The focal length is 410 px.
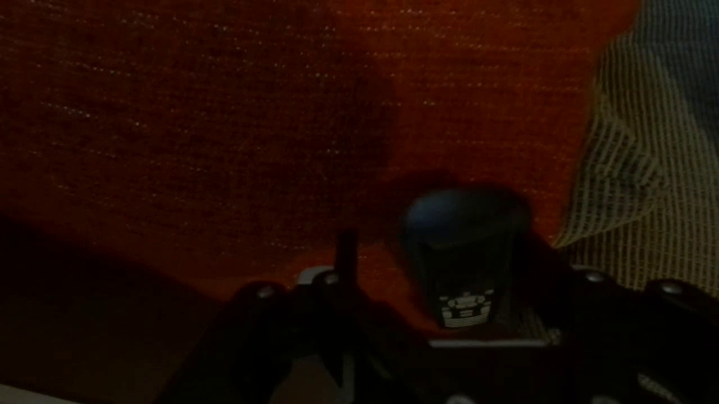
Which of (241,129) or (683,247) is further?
(683,247)

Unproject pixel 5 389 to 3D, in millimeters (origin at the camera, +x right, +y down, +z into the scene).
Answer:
(-372, 192, 431)

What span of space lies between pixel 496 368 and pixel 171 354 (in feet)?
1.34

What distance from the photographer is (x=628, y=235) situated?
291 mm

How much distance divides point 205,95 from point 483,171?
0.515 feet

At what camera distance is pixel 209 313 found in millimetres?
395

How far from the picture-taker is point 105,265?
36.4cm

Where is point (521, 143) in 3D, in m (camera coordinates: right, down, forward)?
(0.086, -0.033, 0.221)

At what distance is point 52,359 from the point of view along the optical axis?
426 mm

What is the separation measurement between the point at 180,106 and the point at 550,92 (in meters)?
0.20

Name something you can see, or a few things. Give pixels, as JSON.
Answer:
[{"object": "black remote controller", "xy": [464, 269]}]

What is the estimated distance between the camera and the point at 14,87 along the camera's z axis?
8.93 inches

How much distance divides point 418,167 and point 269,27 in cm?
11.1

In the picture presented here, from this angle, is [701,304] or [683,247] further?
[683,247]

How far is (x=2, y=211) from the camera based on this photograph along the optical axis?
29.5cm

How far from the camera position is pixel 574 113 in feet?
0.72

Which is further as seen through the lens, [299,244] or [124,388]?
[124,388]

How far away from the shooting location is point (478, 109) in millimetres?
219
